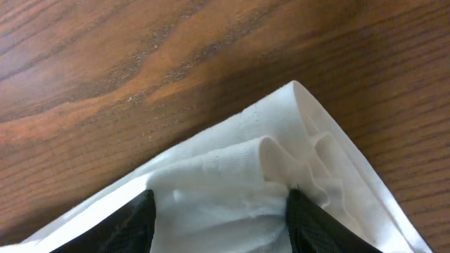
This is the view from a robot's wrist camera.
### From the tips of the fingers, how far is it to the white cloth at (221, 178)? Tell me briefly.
14 millimetres.

